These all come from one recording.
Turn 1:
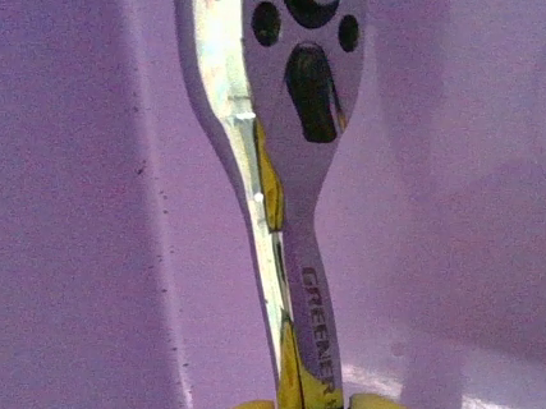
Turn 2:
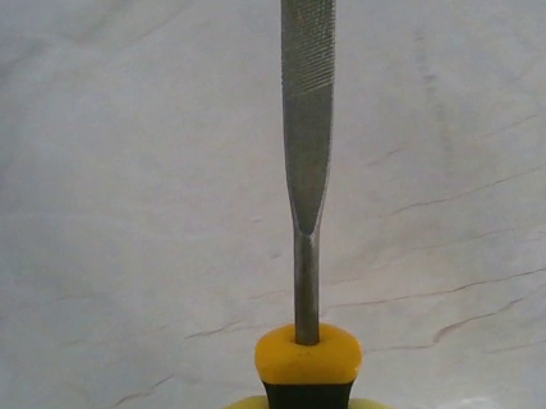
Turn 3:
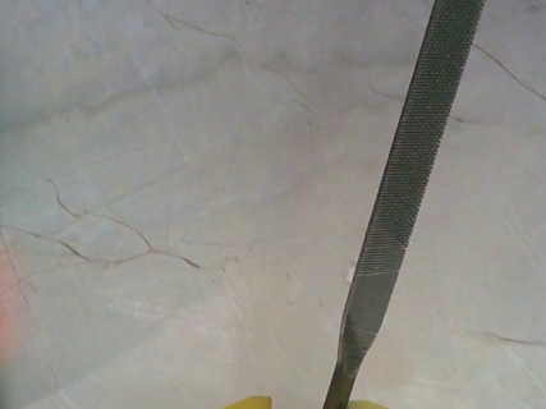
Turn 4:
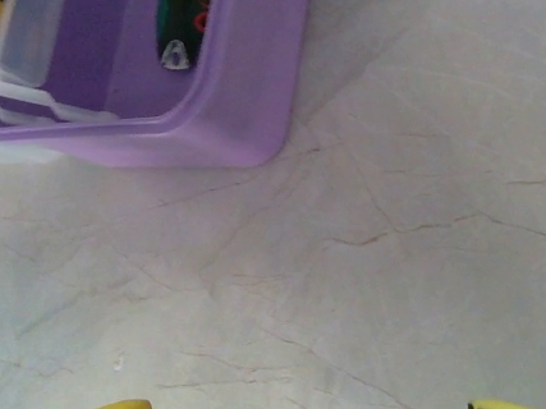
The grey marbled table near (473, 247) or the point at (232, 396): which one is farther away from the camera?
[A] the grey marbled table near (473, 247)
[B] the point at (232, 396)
[B] the point at (232, 396)
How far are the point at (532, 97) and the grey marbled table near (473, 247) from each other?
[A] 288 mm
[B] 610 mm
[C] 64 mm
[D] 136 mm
[C] 64 mm
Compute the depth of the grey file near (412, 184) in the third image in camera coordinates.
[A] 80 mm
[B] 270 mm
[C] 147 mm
[A] 80 mm
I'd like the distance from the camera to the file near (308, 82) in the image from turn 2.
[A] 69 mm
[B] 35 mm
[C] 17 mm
[A] 69 mm
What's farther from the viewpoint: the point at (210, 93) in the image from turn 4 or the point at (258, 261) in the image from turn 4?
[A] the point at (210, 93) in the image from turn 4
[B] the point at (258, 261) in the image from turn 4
[B] the point at (258, 261) in the image from turn 4
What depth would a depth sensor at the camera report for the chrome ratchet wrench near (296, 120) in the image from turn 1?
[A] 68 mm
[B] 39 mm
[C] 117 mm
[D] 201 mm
[A] 68 mm
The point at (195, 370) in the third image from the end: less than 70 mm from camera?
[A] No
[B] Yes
[A] No
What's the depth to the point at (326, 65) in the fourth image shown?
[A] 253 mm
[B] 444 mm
[A] 253 mm
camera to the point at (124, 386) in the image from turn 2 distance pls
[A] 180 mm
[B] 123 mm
[A] 180 mm
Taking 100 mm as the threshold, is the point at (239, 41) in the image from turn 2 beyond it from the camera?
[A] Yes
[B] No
[A] Yes
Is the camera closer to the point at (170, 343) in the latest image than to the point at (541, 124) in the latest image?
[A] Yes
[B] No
[B] No
